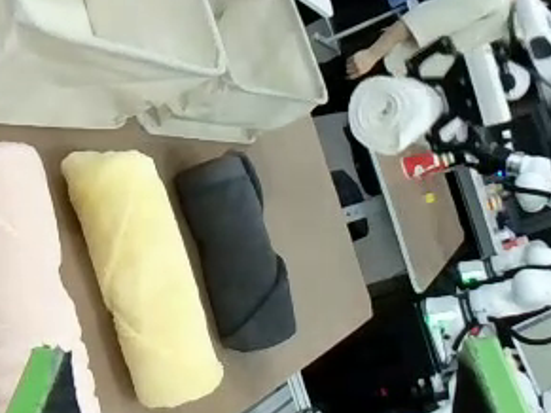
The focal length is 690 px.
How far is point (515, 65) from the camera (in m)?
0.656
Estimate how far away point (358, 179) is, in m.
2.274
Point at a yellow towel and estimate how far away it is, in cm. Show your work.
Location: (118, 194)
Edge pixels: (105, 154), (187, 401)
Span in the image = √((187 - 105)² + (401 - 154)²) = 260 px
Physical span ≈ 21.1 cm
Depth = focal length · physical span / span in the image = 690 · 21.1 / 260 = 56.0 cm
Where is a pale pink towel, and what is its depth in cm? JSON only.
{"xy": [0, 224], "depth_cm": 41.6}
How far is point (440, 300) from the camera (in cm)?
200.4
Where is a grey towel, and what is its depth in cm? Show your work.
Location: (218, 190)
Edge pixels: (212, 162), (265, 347)
Span in the image = √((265 - 212)² + (347 - 162)²) = 192 px
Physical span ≈ 20.2 cm
Depth = focal length · physical span / span in the image = 690 · 20.2 / 192 = 72.6 cm
